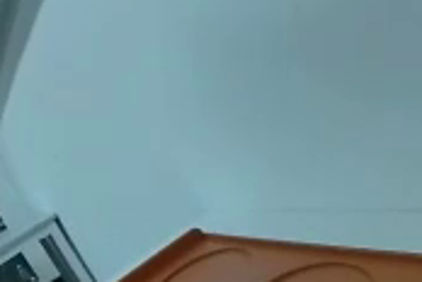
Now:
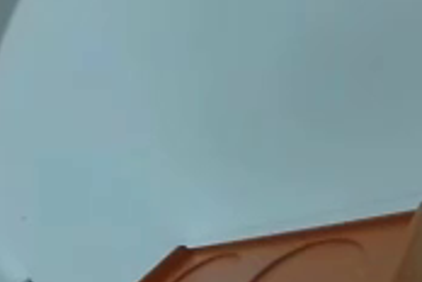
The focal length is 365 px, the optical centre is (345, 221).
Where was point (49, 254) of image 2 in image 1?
[78, 194]
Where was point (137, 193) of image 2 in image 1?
[167, 153]
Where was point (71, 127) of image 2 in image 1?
[110, 78]
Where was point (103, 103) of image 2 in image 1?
[143, 59]
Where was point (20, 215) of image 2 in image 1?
[54, 153]
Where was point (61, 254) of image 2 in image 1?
[89, 197]
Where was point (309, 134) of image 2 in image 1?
[346, 127]
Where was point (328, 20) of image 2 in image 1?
[384, 10]
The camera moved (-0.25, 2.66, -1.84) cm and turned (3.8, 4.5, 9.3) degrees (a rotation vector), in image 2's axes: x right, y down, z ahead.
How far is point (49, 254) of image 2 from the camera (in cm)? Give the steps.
In image 1: (78, 194)
Lens distortion: too large to triangulate
Depth by eye ≈ 105.6 cm
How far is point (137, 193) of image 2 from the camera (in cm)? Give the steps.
In image 1: (167, 153)
Lens distortion: too large to triangulate
Depth by eye ≈ 61.5 cm
